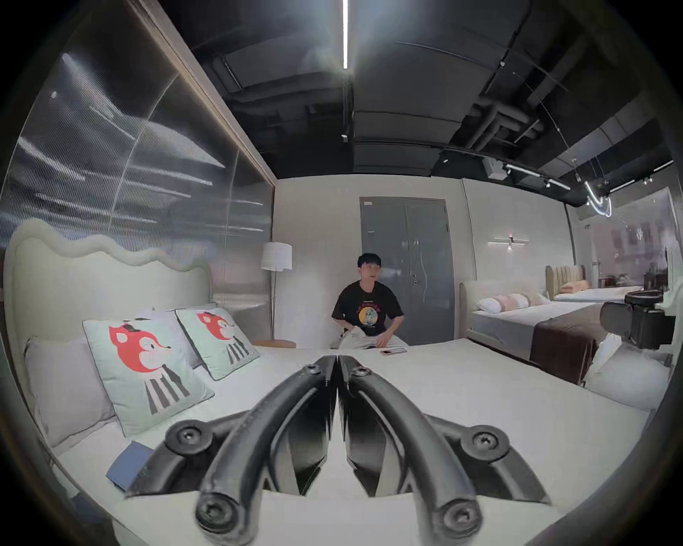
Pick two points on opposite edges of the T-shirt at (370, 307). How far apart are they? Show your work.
Real size ≈ 49.5 cm
Opposite edges: (341, 293), (392, 318)
Size in pixels = √((392 - 341)² + (318 - 293)²) = 57 px
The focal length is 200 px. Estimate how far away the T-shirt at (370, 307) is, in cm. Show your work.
Distance = focal length × real size / size in pixels = 200 × 49.5 / 57 = 173.7 cm
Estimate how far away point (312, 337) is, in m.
2.78
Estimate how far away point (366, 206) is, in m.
2.99
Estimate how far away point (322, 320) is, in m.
2.81
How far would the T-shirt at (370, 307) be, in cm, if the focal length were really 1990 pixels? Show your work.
Distance = focal length × real size / size in pixels = 1990 × 49.5 / 57 = 1728.2 cm
